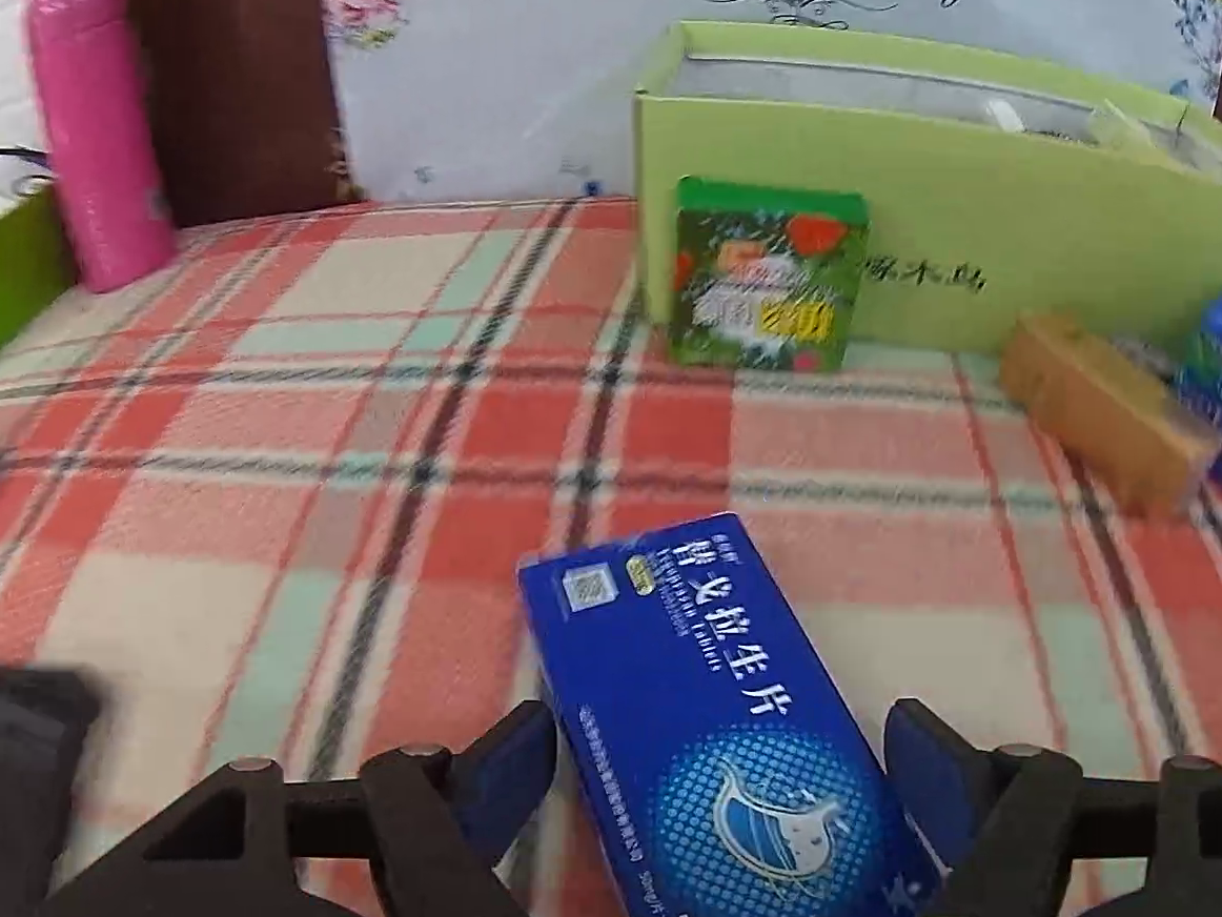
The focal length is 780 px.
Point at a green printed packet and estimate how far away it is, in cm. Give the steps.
Position in the image: (768, 260)
Edges: (675, 269), (859, 283)
Size in pixels = sqrt((859 - 675)**2 + (283 - 269)**2) = 185 px
Physical size ~ 5.8 cm
Depth = focal length * physical size / size in pixels = 780 * 5.8 / 185 = 24.5 cm
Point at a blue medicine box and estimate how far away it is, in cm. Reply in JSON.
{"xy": [744, 806], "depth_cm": 11.8}
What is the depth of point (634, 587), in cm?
16.6
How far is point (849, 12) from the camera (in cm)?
31.9
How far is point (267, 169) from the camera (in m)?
0.370
